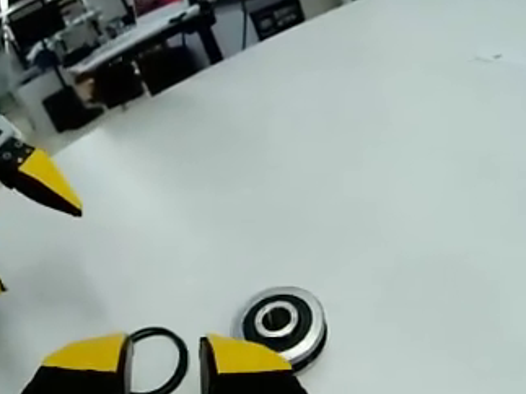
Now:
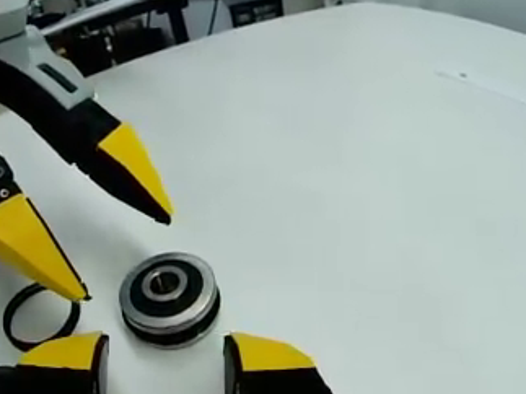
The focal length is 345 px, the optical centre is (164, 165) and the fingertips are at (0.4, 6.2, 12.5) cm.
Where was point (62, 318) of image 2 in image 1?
[174, 361]
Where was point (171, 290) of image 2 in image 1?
[283, 326]
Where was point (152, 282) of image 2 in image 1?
[263, 318]
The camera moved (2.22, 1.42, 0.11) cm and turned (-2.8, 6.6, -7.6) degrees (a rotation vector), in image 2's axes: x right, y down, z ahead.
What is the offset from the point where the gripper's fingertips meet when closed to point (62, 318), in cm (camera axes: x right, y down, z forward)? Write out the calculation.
Match in image 1: (174, 361)
Lens distortion: too large to triangulate
Depth by eye ≈ 15.4 cm
Right of the camera ≈ -5.0 cm
Down from the camera ≈ 7.6 cm
From the fingertips = (right, down, depth) − fingertips = (-5.0, 7.6, 15.4) − (0.4, 6.2, 12.5) = (-5.4, 1.4, 2.9) cm
Would closing now pinch that exact spot? no
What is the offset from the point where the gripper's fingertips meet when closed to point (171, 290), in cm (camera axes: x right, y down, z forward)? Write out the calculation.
Match in image 1: (283, 326)
Lens distortion: too large to triangulate
Depth by eye ≈ 13.4 cm
Right of the camera ≈ 0.3 cm
Down from the camera ≈ 5.1 cm
From the fingertips = (right, down, depth) − fingertips = (0.3, 5.1, 13.4) − (0.4, 6.2, 12.5) = (-0.1, -1.1, 0.9) cm
Would closing now pinch that exact spot? maybe
